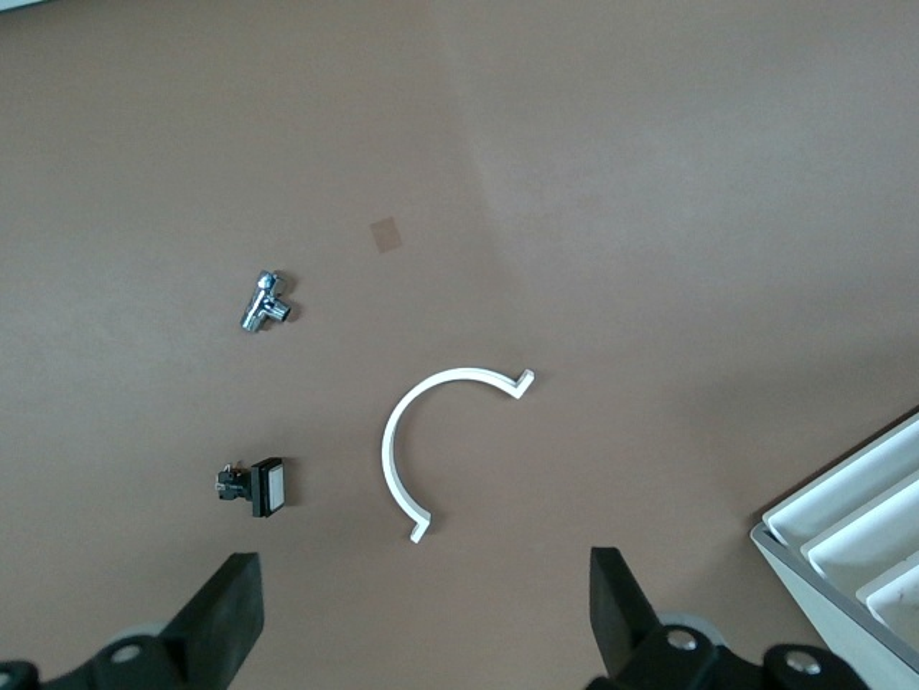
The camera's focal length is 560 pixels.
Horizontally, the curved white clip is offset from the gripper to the right.
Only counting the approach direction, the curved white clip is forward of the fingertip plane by 36.2 cm.
